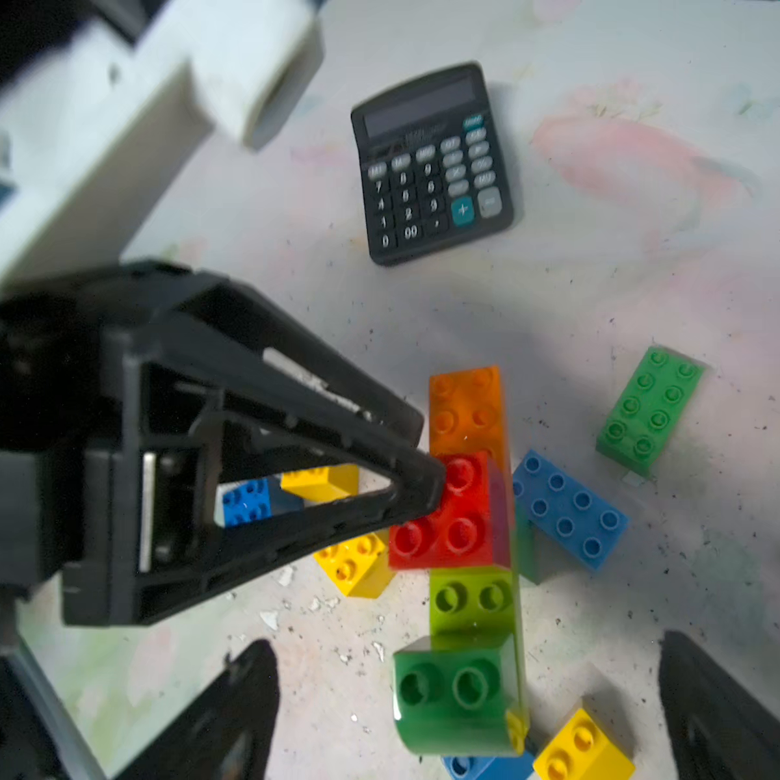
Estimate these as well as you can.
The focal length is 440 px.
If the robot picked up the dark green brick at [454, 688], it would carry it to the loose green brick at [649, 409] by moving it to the right in the frame.
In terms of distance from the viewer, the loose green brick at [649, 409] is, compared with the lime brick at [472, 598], farther.
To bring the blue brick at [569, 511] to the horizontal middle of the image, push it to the left.
